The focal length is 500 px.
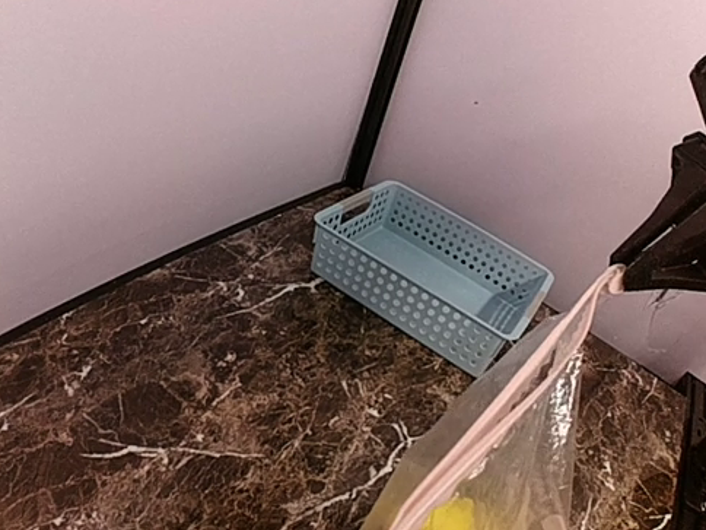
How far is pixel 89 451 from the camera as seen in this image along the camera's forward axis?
0.385 meters

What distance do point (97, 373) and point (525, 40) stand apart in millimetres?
754

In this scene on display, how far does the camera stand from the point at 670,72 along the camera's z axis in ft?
1.969

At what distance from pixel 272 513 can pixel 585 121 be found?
2.275 feet

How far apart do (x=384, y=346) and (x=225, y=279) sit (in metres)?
0.218

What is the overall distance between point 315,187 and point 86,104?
505 mm

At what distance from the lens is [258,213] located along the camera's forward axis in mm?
796

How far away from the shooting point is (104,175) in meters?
0.506

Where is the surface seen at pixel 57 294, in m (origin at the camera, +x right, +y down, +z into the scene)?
(-0.348, 0.030, 0.518)

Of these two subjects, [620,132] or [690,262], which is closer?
[690,262]

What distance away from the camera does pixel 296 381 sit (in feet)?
1.711

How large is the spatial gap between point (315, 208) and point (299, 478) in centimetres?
49.3

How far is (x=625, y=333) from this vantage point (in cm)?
78.1

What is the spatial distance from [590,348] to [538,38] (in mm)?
492

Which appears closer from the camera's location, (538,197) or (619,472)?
(619,472)

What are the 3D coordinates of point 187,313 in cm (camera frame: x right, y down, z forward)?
(-19.2, 5.4, 55.8)

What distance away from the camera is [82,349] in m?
0.473

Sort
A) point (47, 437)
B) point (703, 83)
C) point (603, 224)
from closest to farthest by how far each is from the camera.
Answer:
point (703, 83) < point (47, 437) < point (603, 224)

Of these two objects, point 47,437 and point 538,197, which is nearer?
point 47,437

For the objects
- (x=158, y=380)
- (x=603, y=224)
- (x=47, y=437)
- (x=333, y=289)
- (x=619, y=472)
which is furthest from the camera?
(x=603, y=224)

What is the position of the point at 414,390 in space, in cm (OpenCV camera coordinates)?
(7.0, 14.2, 55.4)

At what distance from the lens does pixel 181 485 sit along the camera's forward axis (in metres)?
0.389

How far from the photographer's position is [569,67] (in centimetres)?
69.0
